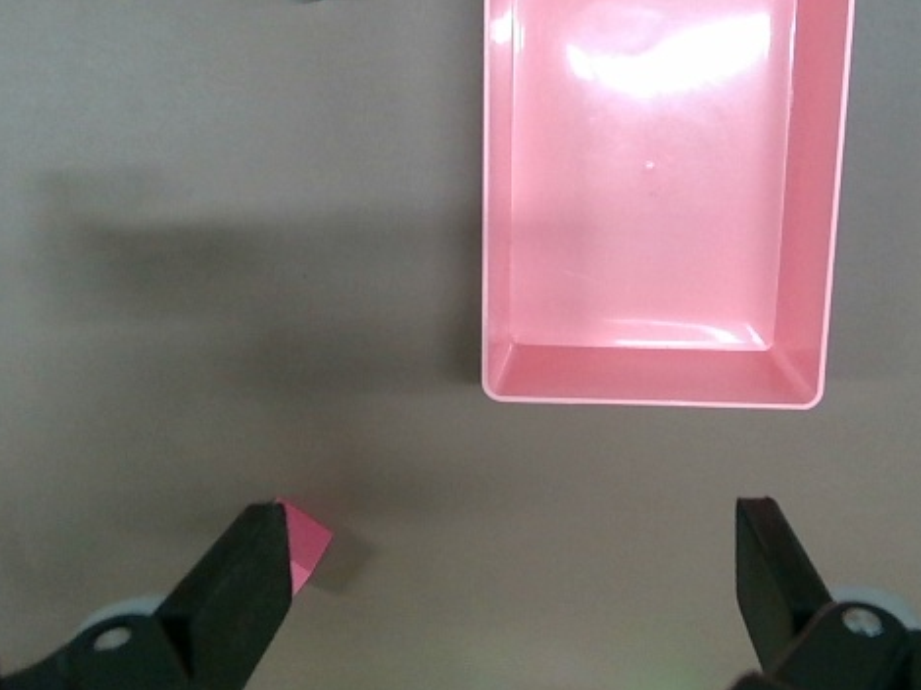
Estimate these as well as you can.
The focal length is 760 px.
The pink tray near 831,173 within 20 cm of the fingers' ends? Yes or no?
No.
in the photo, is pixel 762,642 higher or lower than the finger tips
Lower.
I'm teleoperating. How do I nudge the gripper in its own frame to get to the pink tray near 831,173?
Right: 19.5 cm, up: 6.0 cm and forward: 35.3 cm.
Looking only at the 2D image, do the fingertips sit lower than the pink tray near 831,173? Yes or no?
Yes.
